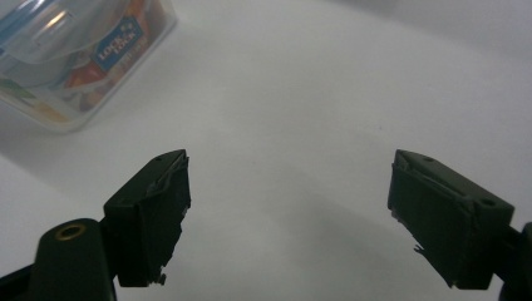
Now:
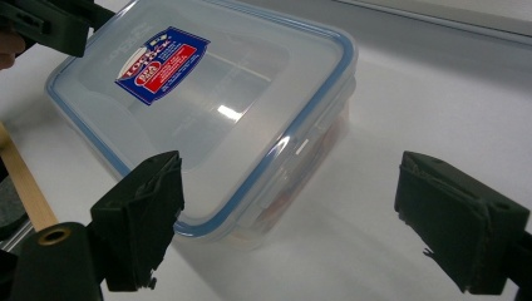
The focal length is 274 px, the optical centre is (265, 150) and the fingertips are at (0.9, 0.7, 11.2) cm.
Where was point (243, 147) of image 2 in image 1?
out of view
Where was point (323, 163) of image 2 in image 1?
[152, 52]
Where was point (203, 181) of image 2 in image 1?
out of view
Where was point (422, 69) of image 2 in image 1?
out of view
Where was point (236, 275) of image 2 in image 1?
[54, 156]
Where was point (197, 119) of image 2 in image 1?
out of view
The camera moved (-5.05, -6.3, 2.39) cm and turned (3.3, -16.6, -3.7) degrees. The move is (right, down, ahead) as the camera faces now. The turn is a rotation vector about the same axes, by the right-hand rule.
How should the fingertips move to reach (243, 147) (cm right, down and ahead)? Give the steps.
Match in image 1: out of view, so can't triangulate
Depth ≈ 12.1 cm
Right of the camera = (x - centre x) * depth / focal length = (243 - 265) * 12.1 / 274 = -1.0 cm
Down from the camera = (y - centre y) * depth / focal length = (147 - 150) * 12.1 / 274 = -0.1 cm
From the fingertips = (right, down, depth) - fingertips = (-1.0, -0.1, 12.1) - (0.9, 0.7, 11.2) = (-1.9, -0.8, 0.9) cm
Is that point where the fingertips would close? maybe
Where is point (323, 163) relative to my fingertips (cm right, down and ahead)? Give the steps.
Match in image 1: (152, 52)
Lens distortion: small
Without the rotation = (152, 52) rotated by (-3.3, 16.6, 3.7) degrees = (244, 71)
Disparity in y = 71 - 163 = -92 px
Pixels from centre = 71 - 150 = -79 px
Depth = (focal length * move down - pixels from centre * move ahead) / disparity = (274 * (-6.3) - (-79) * 2.39) / (-92) = (-1726.2 - (-188.81)) / (-92) = -1537.39 / (-92) = 16.7 cm
Right of the camera = (x - centre x) * depth / focal length = (323 - 265) * 16.7 / 274 = 3.5 cm
Down from the camera = (y - centre y) * depth / focal length = (163 - 150) * 16.7 / 274 = 0.8 cm
From the fingertips = (right, down, depth) - fingertips = (3.5, 0.8, 16.7) - (0.9, 0.7, 11.2) = (2.6, 0.1, 5.5) cm
Is that point where the fingertips would close? no
